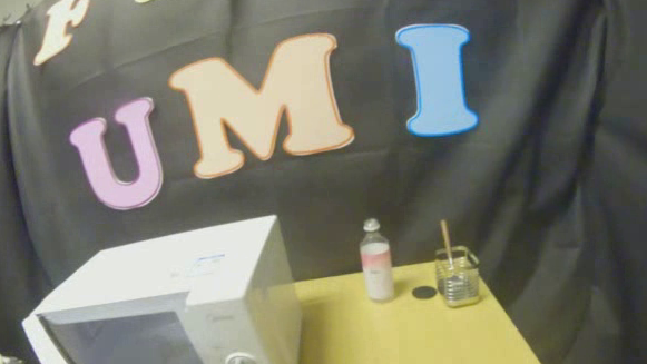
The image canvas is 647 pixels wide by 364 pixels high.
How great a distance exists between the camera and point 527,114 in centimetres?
72.6

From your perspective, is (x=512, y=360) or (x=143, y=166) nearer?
(x=512, y=360)

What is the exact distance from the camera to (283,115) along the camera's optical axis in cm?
77.5

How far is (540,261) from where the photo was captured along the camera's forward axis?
2.754 feet

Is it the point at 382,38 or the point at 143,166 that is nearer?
the point at 382,38

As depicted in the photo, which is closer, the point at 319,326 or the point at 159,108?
the point at 319,326

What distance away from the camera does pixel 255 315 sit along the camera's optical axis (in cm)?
40.7

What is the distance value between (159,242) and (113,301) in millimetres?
237

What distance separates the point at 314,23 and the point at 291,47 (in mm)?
80

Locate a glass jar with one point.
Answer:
(456,274)

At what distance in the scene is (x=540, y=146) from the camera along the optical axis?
765 millimetres

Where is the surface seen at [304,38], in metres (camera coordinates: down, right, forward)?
(-0.368, -0.054, 0.731)

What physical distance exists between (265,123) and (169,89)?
259mm

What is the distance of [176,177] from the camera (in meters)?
0.819

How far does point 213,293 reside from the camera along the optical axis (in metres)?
0.399

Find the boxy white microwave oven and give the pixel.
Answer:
(174, 318)

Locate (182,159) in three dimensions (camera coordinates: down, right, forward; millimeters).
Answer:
(-78, -335, 805)

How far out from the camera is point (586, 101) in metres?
0.697

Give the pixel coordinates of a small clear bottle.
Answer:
[375, 262]

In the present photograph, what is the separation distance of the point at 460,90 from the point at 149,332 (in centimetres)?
89.5
